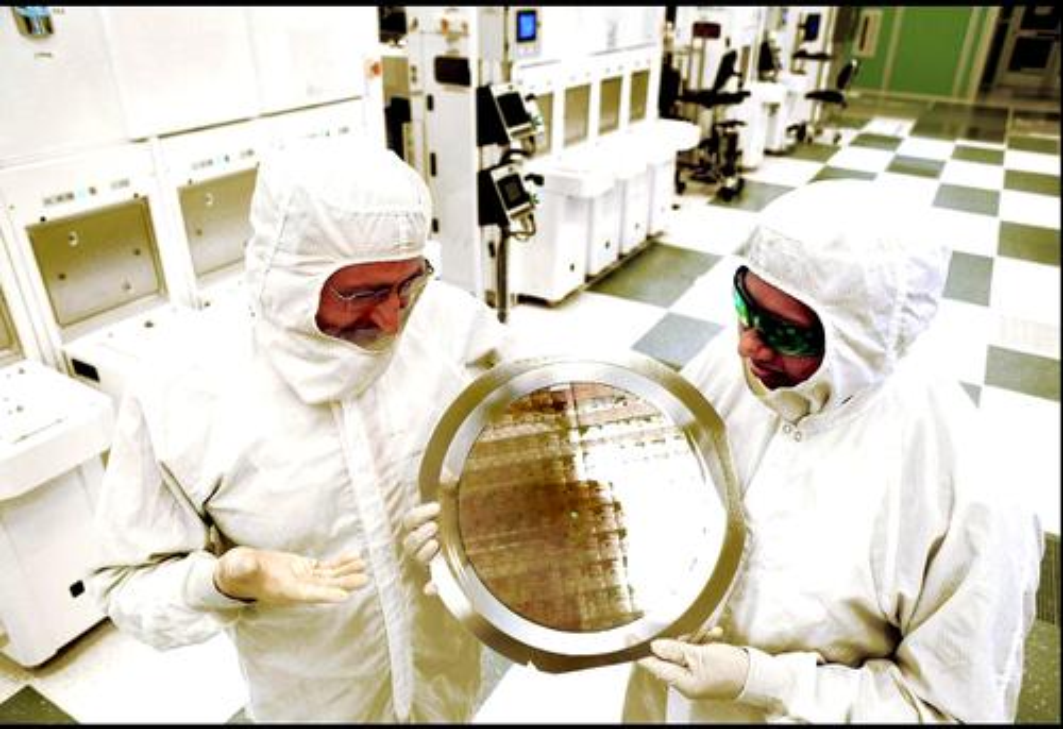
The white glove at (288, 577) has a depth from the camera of 100.7 cm.
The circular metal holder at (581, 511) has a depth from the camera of 105.8 cm.
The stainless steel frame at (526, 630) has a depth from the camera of 99.0 cm.
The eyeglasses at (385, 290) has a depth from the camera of 105.8 cm.
